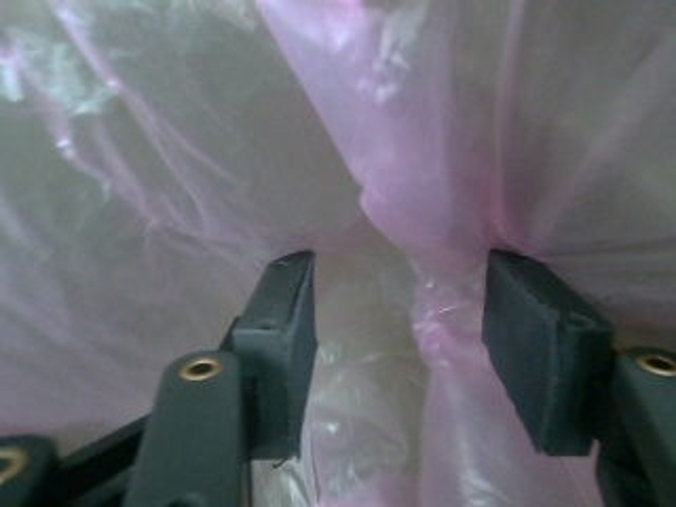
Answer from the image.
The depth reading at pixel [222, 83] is 0.100 m.
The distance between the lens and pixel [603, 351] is 0.069 m.
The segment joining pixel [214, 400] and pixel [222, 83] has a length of 0.068 m.
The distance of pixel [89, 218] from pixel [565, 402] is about 0.123 m.
